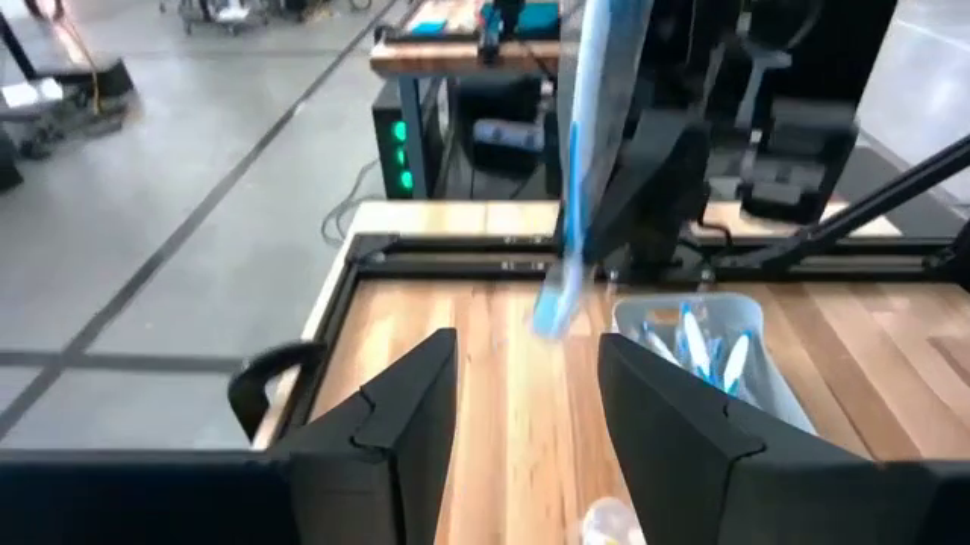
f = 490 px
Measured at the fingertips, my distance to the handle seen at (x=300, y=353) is 42.2 centimetres.
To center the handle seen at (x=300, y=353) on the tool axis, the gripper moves 19.5 centimetres left and 17.8 centimetres down.
